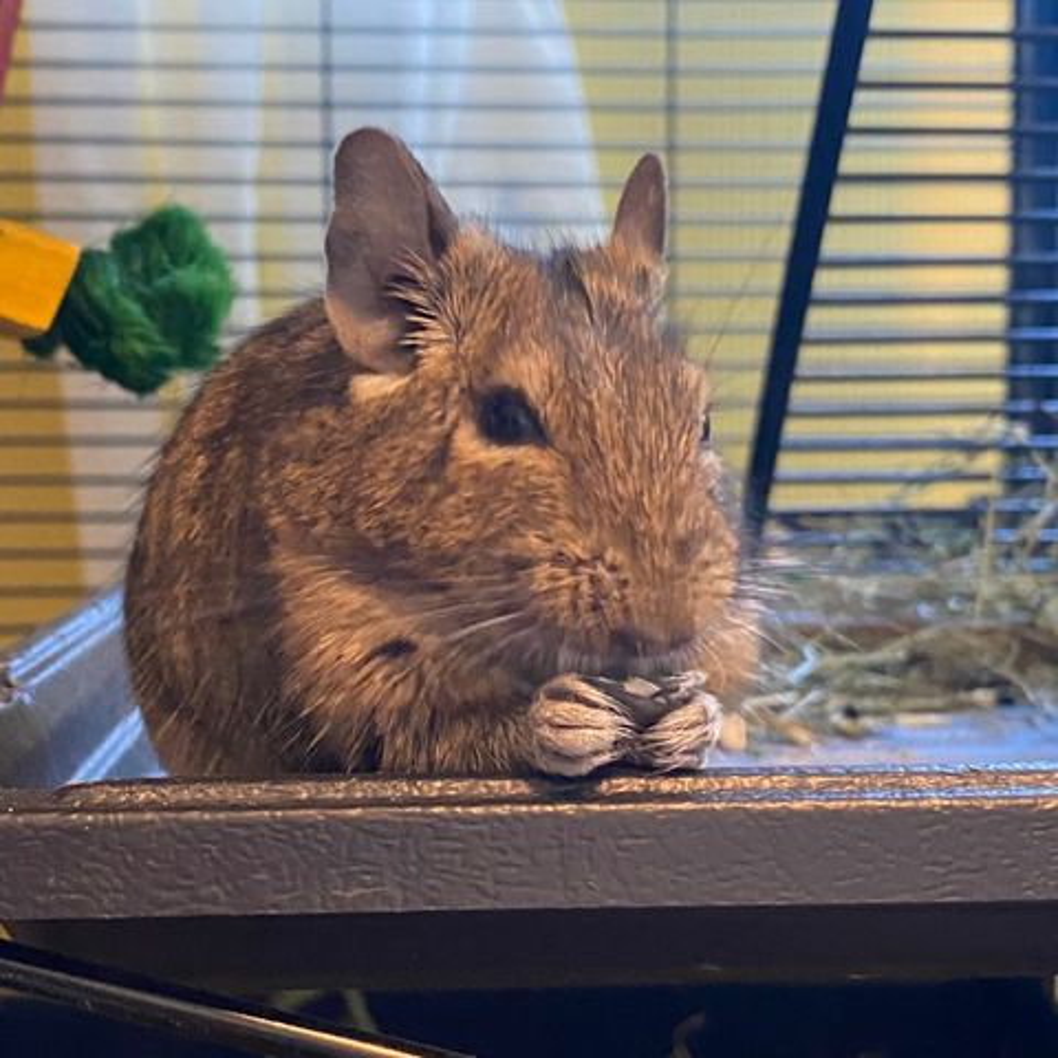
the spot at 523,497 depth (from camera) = 406 millimeters
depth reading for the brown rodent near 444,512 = 413 millimeters
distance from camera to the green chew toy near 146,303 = 510 millimeters
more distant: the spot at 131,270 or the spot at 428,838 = the spot at 131,270
